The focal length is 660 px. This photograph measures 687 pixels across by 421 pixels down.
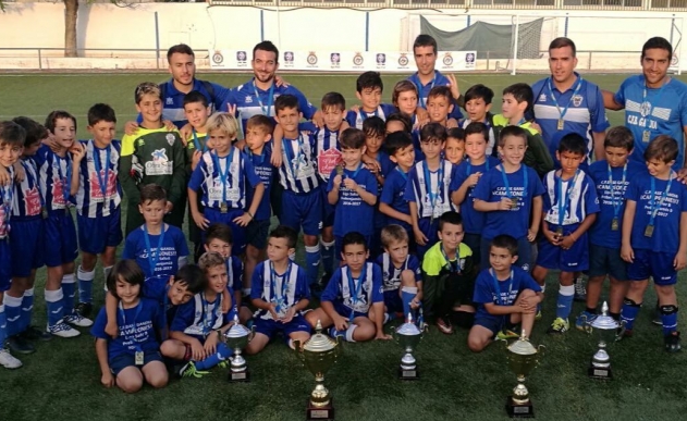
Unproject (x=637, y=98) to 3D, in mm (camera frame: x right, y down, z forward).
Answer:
(2151, -822, 4852)

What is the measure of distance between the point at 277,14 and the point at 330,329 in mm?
28212

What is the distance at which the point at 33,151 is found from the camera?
13.9ft

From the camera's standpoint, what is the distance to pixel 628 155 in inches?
181

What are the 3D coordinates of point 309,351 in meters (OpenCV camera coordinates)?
(-0.17, 0.72, 3.38)

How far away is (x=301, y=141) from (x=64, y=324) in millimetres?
2153

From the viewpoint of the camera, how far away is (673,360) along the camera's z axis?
4.26 m

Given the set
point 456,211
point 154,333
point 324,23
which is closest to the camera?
point 154,333

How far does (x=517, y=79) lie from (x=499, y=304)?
2120 cm

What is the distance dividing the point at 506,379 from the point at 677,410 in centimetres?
91

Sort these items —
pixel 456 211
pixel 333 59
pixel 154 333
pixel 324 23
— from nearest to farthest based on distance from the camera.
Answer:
pixel 154 333, pixel 456 211, pixel 333 59, pixel 324 23

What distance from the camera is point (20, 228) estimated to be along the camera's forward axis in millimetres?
4158

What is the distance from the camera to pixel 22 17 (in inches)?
1185

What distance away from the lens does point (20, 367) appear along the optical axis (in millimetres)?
4068

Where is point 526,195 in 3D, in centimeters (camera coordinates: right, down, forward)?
(126, -11, 456)

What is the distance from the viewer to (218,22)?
101 ft

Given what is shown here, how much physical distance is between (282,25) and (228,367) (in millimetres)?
28839

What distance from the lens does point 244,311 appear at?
15.4 ft

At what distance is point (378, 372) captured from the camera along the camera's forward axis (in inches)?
159

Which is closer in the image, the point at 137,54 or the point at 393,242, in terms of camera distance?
the point at 393,242

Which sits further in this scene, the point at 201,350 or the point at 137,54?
the point at 137,54

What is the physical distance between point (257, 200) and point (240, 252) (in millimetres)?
474

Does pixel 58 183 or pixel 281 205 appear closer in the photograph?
pixel 58 183
